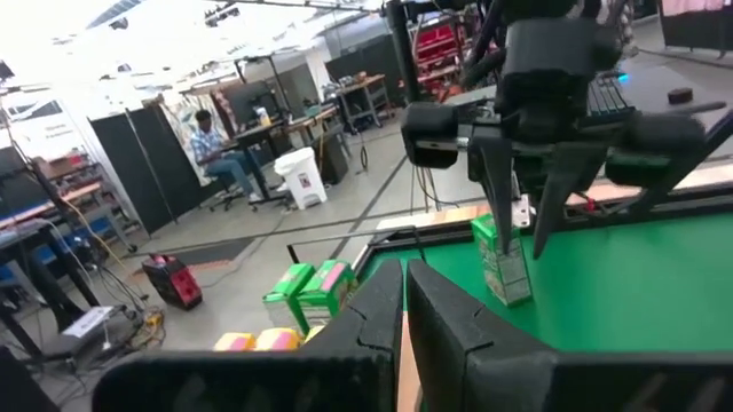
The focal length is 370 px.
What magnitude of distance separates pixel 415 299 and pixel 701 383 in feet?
0.18

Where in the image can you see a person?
(212, 143)

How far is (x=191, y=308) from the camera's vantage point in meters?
2.85

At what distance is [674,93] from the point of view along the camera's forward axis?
0.93m

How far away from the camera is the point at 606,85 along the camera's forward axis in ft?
4.01

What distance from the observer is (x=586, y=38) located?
0.679 feet

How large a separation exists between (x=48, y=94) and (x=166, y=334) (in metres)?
3.87

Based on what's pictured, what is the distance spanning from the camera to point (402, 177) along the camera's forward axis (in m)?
4.10

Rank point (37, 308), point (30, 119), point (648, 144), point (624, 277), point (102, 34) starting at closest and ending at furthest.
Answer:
1. point (648, 144)
2. point (624, 277)
3. point (37, 308)
4. point (30, 119)
5. point (102, 34)

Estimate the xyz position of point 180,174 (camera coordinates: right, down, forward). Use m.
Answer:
(-2.853, -0.529, 5.561)

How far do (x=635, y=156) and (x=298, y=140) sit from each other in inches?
194.25

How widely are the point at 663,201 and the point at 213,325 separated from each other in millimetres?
2569

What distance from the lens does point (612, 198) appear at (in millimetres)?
701

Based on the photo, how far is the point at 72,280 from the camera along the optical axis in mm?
2991

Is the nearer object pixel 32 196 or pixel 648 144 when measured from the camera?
pixel 648 144

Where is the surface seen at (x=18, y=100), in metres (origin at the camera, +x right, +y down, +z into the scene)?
(-4.072, -1.272, 4.265)

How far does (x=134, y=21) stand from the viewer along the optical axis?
16.078ft

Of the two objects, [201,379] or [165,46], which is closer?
[201,379]
